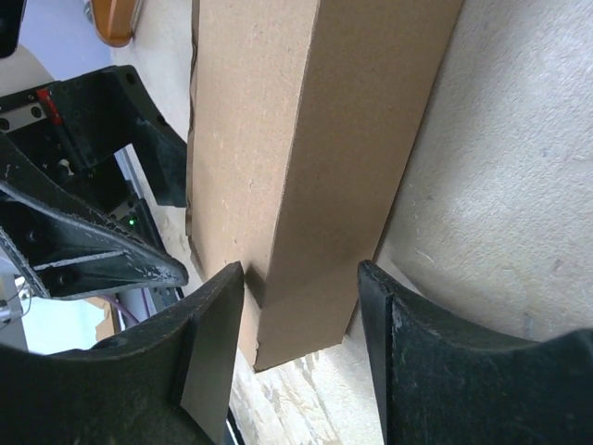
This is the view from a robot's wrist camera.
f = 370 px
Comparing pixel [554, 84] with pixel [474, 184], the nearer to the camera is pixel [554, 84].
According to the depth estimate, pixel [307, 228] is 13.1 centimetres from the camera.
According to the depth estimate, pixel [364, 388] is 18.6 centimetres from the camera.
